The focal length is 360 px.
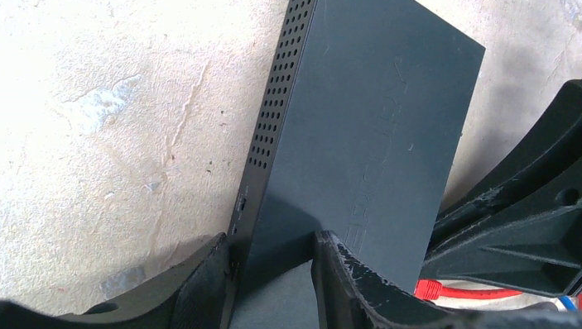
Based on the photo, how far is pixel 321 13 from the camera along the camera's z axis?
0.451 feet

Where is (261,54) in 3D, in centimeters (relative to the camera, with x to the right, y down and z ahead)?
(-1.2, -4.6, 15.2)

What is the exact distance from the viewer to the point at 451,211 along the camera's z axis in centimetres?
19.2

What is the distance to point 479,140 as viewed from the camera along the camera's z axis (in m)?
0.227

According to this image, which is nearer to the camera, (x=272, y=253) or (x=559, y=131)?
(x=272, y=253)

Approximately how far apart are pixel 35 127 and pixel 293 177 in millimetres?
91

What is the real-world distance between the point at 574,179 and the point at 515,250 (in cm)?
4.4

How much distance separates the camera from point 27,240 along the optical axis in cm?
12.2

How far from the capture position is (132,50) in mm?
129

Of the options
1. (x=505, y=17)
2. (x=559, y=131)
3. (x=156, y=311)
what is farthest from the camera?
(x=505, y=17)

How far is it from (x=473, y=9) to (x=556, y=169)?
10.2cm

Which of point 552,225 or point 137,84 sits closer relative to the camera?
point 137,84

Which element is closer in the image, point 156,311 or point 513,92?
point 156,311

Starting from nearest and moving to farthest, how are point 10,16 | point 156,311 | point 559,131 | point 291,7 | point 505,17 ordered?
point 156,311, point 10,16, point 291,7, point 559,131, point 505,17

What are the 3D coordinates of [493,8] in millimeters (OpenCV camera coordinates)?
(122, -94, 214)

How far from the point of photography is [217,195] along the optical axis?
0.497ft

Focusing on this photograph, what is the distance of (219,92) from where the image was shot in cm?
14.6

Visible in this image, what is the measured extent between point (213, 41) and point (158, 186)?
0.061 metres

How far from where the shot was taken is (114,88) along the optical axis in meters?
0.128

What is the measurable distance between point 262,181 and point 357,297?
0.225 feet

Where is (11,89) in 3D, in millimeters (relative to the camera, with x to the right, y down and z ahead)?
(-90, -24, 115)

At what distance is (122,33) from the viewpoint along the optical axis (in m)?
0.127

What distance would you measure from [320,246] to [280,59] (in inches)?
3.03
